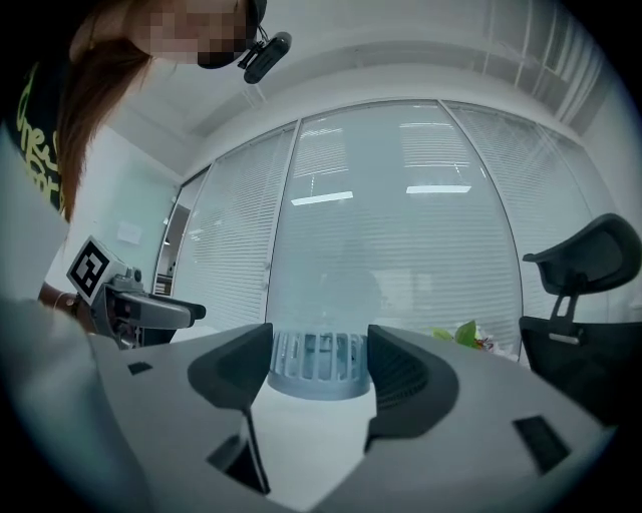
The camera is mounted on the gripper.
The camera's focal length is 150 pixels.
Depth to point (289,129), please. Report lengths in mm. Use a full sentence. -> The distance between the lens and point (289,129) is 1004 mm.
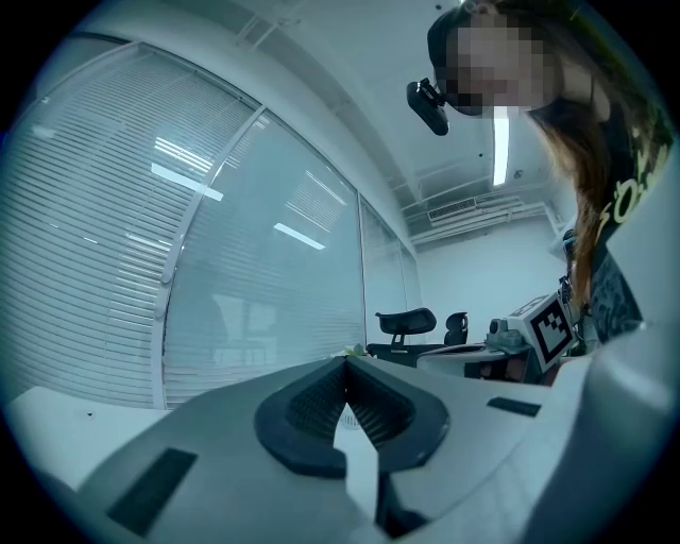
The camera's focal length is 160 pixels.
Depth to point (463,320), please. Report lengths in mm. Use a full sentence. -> The distance between the lens and point (463,320) is 1264 mm.
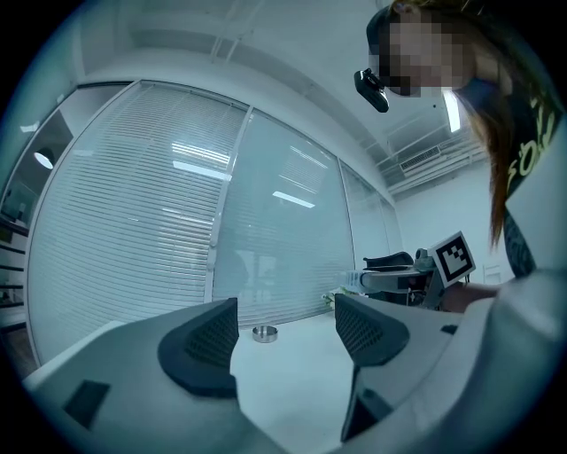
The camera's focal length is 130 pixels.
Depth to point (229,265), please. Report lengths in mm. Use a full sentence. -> The distance between the lens and point (229,265) is 557 mm.
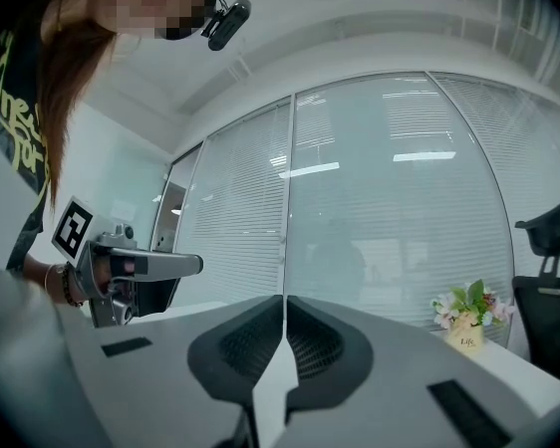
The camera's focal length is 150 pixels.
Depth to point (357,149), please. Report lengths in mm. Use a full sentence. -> The distance between the lens and point (357,149) is 651 mm.
